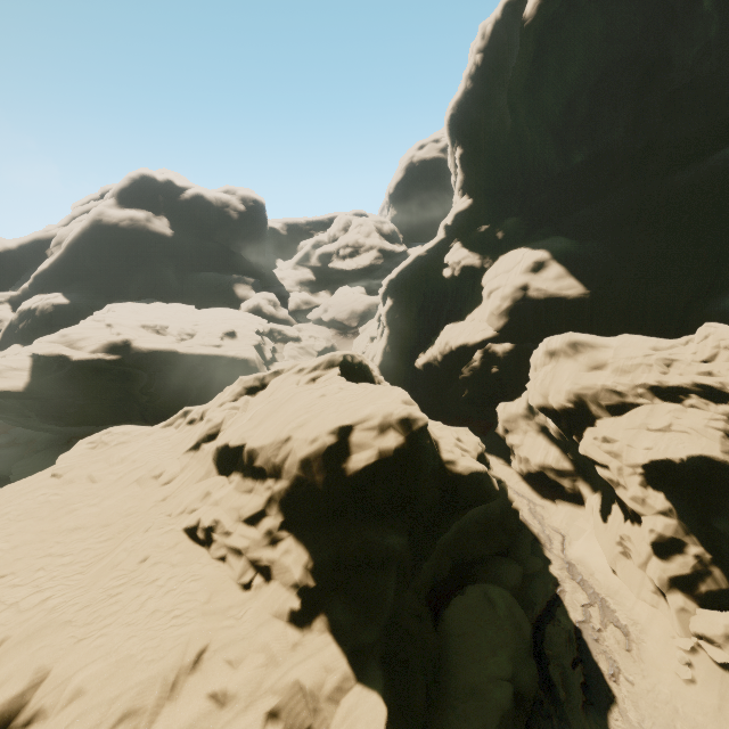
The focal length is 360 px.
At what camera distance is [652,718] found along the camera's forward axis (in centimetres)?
1240

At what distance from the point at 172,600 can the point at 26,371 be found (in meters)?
41.5

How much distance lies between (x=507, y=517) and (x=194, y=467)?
17.0 meters

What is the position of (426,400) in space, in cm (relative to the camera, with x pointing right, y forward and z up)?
(690, 4053, -399)

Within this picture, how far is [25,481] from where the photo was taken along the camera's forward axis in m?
18.5

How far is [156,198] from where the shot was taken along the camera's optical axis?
260 ft

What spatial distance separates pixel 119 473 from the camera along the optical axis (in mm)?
17219

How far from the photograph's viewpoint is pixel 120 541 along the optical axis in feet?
43.6

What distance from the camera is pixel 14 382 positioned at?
36.4 meters

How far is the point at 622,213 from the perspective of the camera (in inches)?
1273

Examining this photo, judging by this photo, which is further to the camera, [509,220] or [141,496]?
[509,220]

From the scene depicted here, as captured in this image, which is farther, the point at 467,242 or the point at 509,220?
the point at 467,242

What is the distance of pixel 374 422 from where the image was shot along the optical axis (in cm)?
1151

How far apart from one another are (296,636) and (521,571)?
523 inches

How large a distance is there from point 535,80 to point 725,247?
70.4 feet

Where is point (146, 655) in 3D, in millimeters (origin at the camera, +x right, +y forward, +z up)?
(-5358, 8953, -7149)

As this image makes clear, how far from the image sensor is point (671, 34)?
29672 mm

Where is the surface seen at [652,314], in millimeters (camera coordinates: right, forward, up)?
(22081, 27984, 3804)

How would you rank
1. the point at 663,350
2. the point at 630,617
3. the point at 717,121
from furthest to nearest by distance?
1. the point at 717,121
2. the point at 663,350
3. the point at 630,617

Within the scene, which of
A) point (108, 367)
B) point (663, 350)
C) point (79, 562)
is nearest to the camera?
point (79, 562)

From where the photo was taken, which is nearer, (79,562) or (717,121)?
(79,562)

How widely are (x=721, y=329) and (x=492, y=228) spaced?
969 inches

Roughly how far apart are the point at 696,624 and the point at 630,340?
48.3 feet
